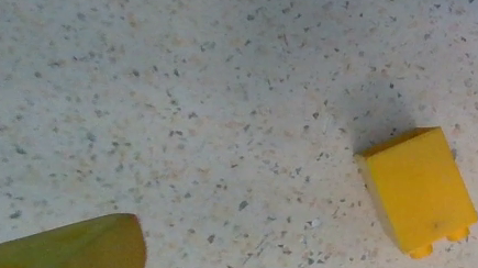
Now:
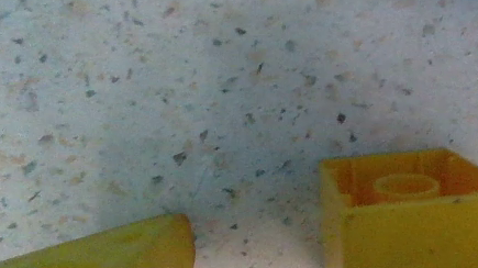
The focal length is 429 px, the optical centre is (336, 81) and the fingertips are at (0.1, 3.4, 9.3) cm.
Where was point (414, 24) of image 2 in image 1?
[419, 34]
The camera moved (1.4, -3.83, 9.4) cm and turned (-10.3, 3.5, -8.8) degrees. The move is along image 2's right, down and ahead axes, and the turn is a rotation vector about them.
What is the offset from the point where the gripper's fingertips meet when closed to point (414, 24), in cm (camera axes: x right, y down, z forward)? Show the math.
In image 1: (419, 34)
Lens distortion: small
Without the rotation = (419, 34) rotated by (10.3, -3.5, 8.8) degrees = (407, -33)
Parallax in y = -33 − 24 = -57 px
Pixels from centre = -33 − 81 = -114 px
Depth = (focal length × move down − pixels from centre × move ahead) / parallax = (429 × (-3.83) − (-114) × 9.4) / (-57) = (-1643.07 − (-1071.6)) / (-57) = -571.47 / (-57) = 10.0 cm
Right of the camera = (x − centre x) × depth / focal length = (414 − 336) × 10.0 / 429 = 1.8 cm
Down from the camera = (y − centre y) × depth / focal length = (24 − 81) × 10.0 / 429 = -1.3 cm
From the fingertips = (right, down, depth) − fingertips = (1.8, -1.3, 10.0) − (0.1, 3.4, 9.3) = (1.7, -4.7, 0.7) cm
Would closing now pinch that exact spot? no
